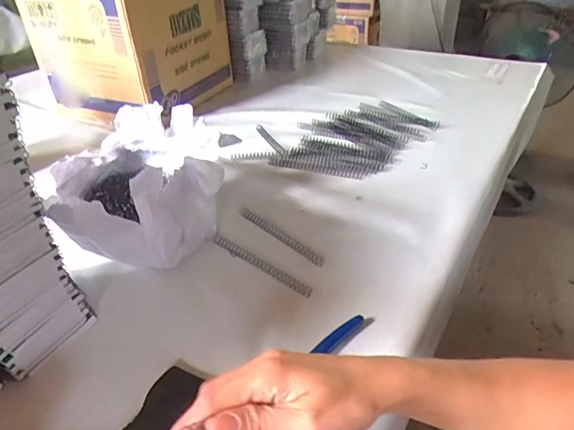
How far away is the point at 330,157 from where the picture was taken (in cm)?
73.4

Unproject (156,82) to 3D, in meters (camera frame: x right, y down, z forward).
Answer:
(-0.247, -0.250, 0.836)

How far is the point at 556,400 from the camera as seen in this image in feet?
0.98

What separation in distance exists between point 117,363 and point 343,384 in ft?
0.88

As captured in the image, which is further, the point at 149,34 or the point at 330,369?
the point at 149,34

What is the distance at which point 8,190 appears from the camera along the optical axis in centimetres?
36.2

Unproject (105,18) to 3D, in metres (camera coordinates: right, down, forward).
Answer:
(-0.309, -0.335, 0.754)

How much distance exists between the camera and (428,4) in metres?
1.47

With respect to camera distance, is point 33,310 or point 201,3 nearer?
point 33,310

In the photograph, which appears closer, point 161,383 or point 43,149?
point 161,383

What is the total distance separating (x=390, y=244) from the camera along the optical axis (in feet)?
1.77

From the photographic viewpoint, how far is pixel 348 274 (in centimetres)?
50.0

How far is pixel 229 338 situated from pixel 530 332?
1.39m

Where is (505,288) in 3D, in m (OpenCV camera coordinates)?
(0.770, 0.259, 1.555)

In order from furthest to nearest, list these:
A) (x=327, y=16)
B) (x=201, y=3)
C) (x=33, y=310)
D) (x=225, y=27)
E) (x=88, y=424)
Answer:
(x=327, y=16) → (x=225, y=27) → (x=201, y=3) → (x=33, y=310) → (x=88, y=424)

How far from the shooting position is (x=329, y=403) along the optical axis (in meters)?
0.25

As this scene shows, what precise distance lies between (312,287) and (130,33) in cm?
55.4

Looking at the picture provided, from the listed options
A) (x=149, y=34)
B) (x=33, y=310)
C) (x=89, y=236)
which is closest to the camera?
(x=33, y=310)

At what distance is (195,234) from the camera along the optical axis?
1.777 ft

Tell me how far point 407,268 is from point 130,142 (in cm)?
40.6

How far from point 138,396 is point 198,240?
20.1 centimetres

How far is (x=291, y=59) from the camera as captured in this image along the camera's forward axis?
3.607 ft

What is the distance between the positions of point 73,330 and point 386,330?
1.058 ft
